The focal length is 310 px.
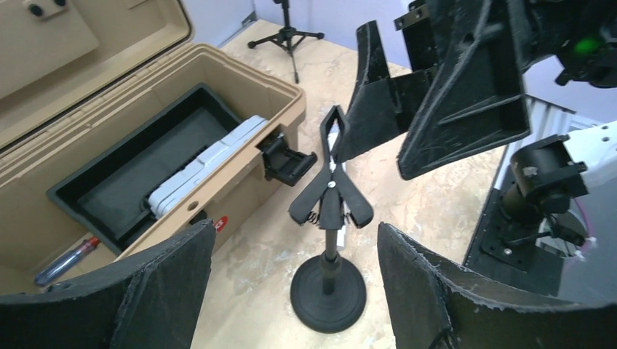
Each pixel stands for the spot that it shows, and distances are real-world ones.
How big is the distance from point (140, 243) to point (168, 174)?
0.212 m

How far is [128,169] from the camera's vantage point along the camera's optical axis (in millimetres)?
491

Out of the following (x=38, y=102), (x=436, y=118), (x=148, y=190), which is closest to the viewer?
(x=436, y=118)

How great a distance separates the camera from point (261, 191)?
49.8 cm

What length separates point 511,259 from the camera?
0.459m

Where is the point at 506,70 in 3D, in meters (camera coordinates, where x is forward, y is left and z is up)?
(0.171, -0.106, 0.059)

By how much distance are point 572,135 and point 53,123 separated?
668 mm

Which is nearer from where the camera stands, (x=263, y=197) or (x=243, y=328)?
(x=243, y=328)

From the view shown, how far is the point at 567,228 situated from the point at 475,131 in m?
0.439

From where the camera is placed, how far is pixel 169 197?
37.0 centimetres

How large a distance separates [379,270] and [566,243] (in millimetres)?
290

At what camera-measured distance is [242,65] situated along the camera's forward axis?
1.582 feet

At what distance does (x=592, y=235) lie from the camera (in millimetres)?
484

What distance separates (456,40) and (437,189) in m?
0.414

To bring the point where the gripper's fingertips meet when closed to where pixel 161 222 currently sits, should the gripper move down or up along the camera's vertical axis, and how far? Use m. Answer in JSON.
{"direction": "down", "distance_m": 0.024}

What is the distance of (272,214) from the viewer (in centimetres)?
52.9

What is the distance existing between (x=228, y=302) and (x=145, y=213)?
0.597 feet

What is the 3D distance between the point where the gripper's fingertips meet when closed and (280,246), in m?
0.361

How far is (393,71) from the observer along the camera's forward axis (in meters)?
0.733

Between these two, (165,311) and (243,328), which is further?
(243,328)

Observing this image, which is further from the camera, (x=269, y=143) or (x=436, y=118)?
(x=269, y=143)

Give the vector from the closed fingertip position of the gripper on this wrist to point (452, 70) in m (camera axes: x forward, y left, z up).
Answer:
(0.022, -0.085, 0.083)

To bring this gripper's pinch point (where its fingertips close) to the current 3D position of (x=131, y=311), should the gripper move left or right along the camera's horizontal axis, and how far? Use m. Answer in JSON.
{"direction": "left", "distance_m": 0.037}

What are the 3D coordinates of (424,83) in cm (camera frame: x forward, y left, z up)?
(23.7, -8.4, 7.1)

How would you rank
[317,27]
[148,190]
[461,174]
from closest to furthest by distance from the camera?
1. [148,190]
2. [461,174]
3. [317,27]

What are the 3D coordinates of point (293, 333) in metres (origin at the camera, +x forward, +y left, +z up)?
(0.425, 0.027, -0.214)

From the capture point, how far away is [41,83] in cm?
40.3
